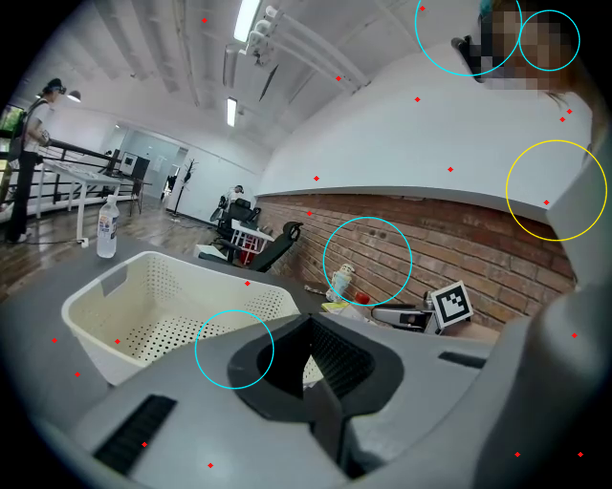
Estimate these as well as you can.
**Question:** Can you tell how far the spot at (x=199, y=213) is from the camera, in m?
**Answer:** 3.87 m

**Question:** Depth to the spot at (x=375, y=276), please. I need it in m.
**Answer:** 0.72 m

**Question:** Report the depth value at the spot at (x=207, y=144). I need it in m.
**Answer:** 3.38 m

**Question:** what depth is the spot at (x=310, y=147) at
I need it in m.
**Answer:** 1.67 m

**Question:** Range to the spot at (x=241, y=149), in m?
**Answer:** 3.91 m

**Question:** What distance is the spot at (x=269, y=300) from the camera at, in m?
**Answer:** 0.36 m

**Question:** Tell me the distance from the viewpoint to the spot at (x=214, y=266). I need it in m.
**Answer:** 0.59 m

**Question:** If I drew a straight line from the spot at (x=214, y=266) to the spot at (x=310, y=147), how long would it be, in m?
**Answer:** 1.77 m

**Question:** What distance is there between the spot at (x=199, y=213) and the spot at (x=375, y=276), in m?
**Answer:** 4.98 m

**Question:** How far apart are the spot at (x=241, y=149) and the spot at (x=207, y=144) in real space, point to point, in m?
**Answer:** 1.10 m

